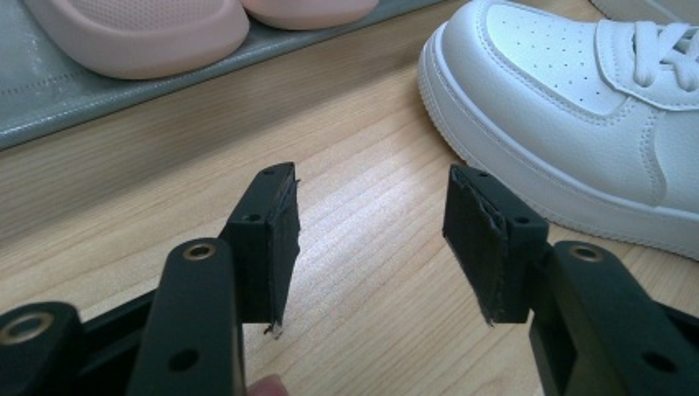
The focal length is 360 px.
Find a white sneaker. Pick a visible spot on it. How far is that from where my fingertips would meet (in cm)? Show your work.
Where the fingertips would meet: pixel (365, 182), depth ≈ 10.8 cm
White sneaker: pixel (561, 96), depth ≈ 16.2 cm
Ahead = object depth - fingertip depth = 16.2 - 10.8 = 5.4 cm
Right of the fingertips ≈ 9.2 cm
Down from the fingertips ≈ -4.2 cm
Total distance = √(ahead² + right² + down²) = √(5.4² + 9.2² + (-4.2)²) = 11.5 cm
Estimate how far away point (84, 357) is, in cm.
6.2
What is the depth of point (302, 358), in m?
0.134
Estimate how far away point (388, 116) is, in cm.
20.9
